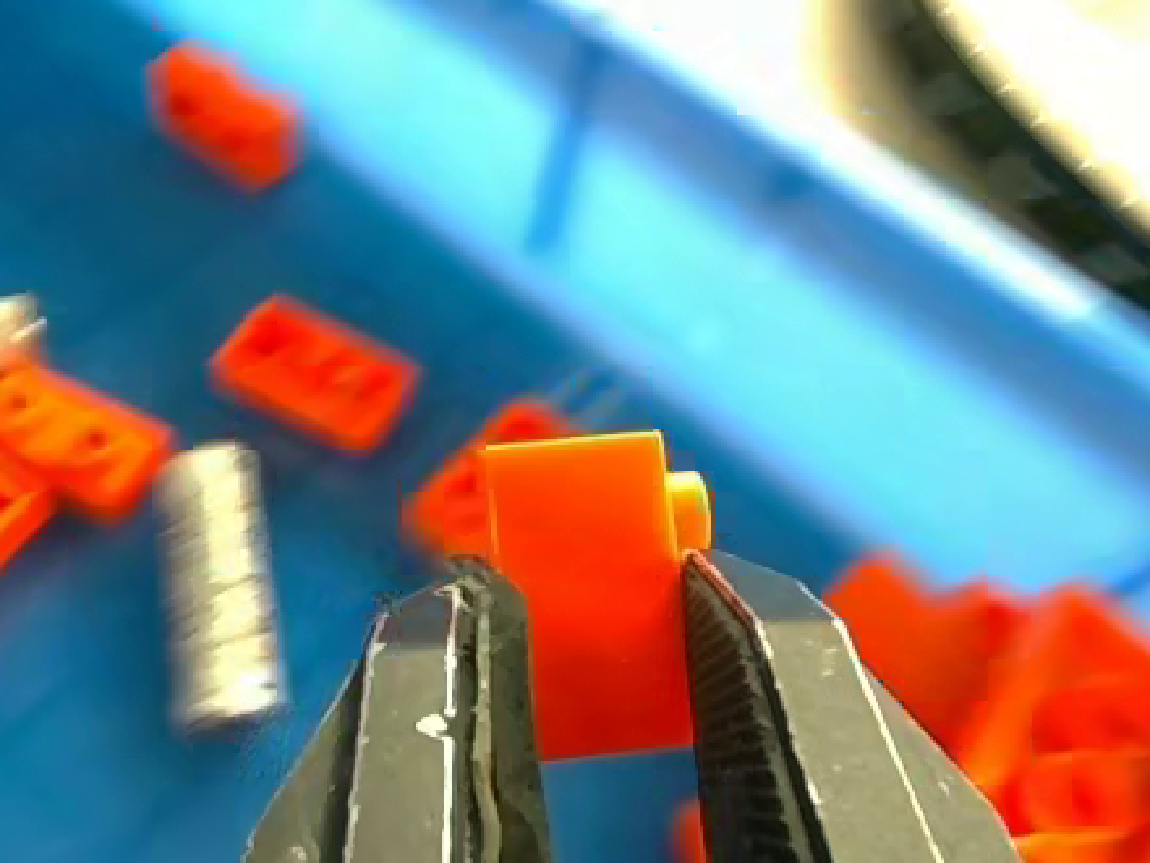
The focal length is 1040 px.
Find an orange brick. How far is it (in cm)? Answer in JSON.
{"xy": [586, 571], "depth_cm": 9.9}
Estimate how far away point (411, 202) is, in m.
0.215
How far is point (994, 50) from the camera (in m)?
0.246
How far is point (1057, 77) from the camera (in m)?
0.255
